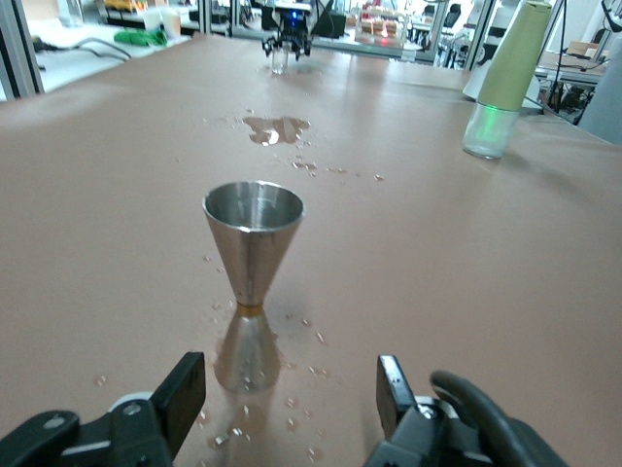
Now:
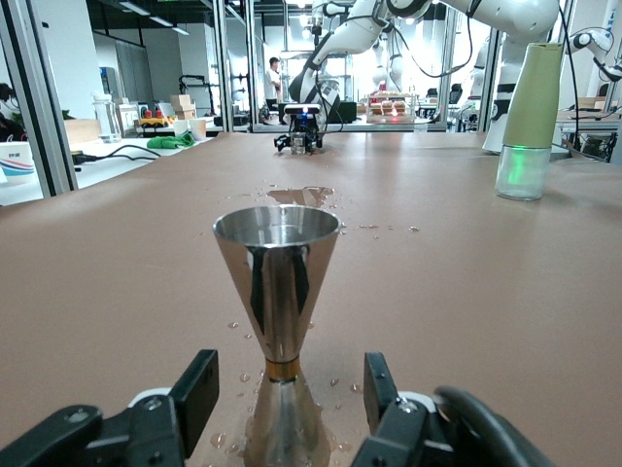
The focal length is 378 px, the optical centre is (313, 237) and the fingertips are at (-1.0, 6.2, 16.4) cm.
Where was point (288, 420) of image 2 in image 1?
[250, 347]
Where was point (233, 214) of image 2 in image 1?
[218, 189]
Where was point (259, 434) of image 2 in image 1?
[227, 353]
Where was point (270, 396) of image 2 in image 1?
[238, 328]
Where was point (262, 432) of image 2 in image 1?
[230, 352]
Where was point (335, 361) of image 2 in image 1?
[292, 298]
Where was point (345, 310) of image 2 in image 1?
[305, 253]
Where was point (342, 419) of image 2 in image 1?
[292, 345]
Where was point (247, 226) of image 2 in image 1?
[229, 198]
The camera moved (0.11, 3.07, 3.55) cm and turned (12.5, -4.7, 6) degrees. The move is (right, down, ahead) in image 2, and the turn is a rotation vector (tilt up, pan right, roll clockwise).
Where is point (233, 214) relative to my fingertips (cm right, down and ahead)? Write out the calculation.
Match in image 1: (218, 189)
Lens distortion: small
Corrected for the turn = (218, 189) rotated by (-12.5, 4.7, -6) degrees = (250, 280)
Parallax in y = 280 - 214 = 66 px
Pixels from centre = 280 - 237 = 43 px
Depth = (focal length * move down - pixels from centre * move ahead) / parallax = (378 * 3.07 - 43 * 3.55) / 66 = (1160.46 - 152.65) / 66 = 1007.81 / 66 = 15.3 cm
Right of the camera = (x - centre x) * depth / focal length = (233 - 313) * 15.3 / 378 = -3.2 cm
Down from the camera = (y - centre y) * depth / focal length = (214 - 237) * 15.3 / 378 = -0.9 cm
Offset = (right, down, depth) - fingertips = (-3.2, -0.9, 15.3) - (-1.0, 6.2, 16.4) = (-2.2, -7.1, -1.1) cm
If I closed now, would that point be between the fingertips? no
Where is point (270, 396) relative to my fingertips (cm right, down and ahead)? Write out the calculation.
Match in image 1: (238, 328)
Lens distortion: small
Corrected for the turn = (238, 328) rotated by (-12.5, 4.7, -6) degrees = (280, 426)
Parallax in y = 426 - 396 = 30 px
Pixels from centre = 426 - 237 = 189 px
Depth = (focal length * move down - pixels from centre * move ahead) / parallax = (378 * 3.07 - 189 * 3.55) / 30 = (1160.46 - 670.95) / 30 = 489.51 / 30 = 16.3 cm
Right of the camera = (x - centre x) * depth / focal length = (270 - 313) * 16.3 / 378 = -1.9 cm
Down from the camera = (y - centre y) * depth / focal length = (396 - 237) * 16.3 / 378 = 6.9 cm
Offset = (right, down, depth) - fingertips = (-1.9, 6.9, 16.3) - (-1.0, 6.2, 16.4) = (-0.9, 0.7, -0.1) cm
If I closed now, would that point be between the fingertips? yes
